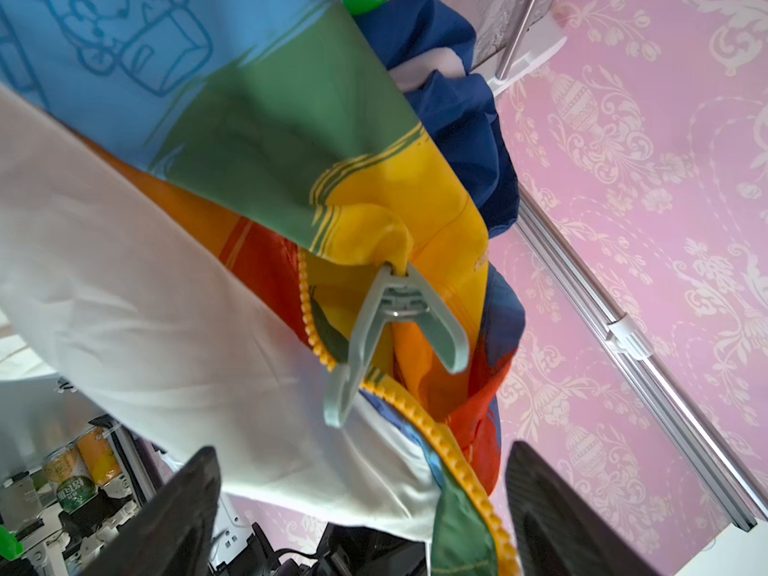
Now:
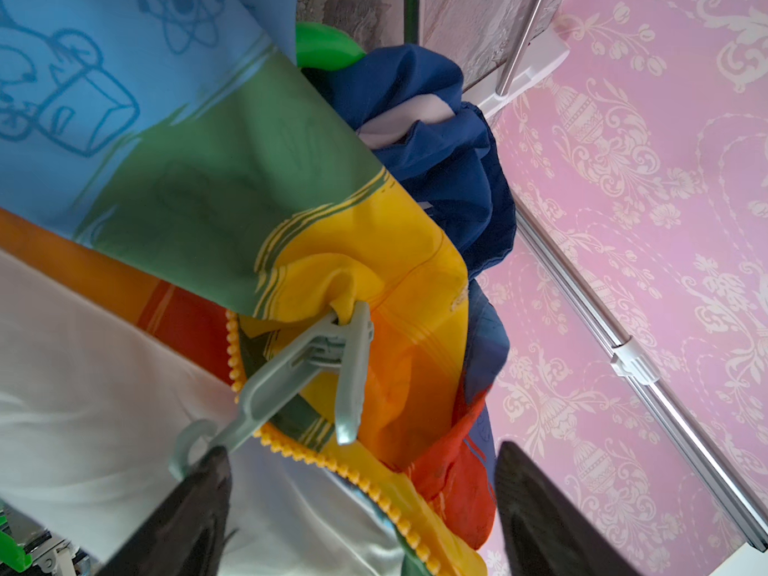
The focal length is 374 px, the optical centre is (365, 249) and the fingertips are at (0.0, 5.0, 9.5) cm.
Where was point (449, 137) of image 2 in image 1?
[463, 92]
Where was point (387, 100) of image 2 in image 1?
[407, 48]
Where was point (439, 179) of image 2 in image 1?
[452, 140]
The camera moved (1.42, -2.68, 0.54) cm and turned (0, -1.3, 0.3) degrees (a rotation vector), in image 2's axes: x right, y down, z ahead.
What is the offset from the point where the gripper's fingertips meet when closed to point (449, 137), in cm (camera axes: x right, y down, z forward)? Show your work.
In image 1: (463, 92)
Lens distortion: small, but non-square pixels can throw off triangulation
Depth by eye ≈ 21.2 cm
Right of the camera ≈ 4.8 cm
Down from the camera ≈ -6.0 cm
From the fingertips = (right, down, depth) - fingertips = (4.8, -6.0, 21.2) - (0.0, 5.0, 9.5) = (4.8, -11.0, 11.7) cm
Would closing now pinch that exact spot? no
